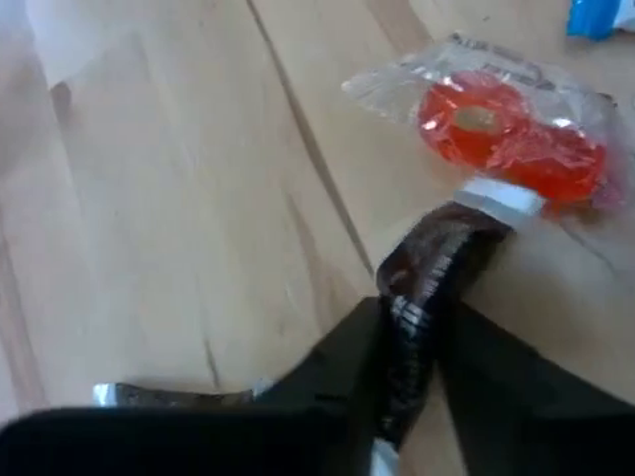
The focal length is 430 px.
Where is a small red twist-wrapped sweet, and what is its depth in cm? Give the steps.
Location: (479, 126)
Endpoints: (425, 94), (597, 180)
Span in pixels = √((597 − 425)² + (180 − 94)²) = 192 px
Actual span ≈ 4.5 cm
Depth = focal length × actual span / span in pixels = 430 × 4.5 / 192 = 10.1 cm
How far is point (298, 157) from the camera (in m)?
0.12
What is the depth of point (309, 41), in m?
0.13
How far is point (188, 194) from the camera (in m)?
0.13
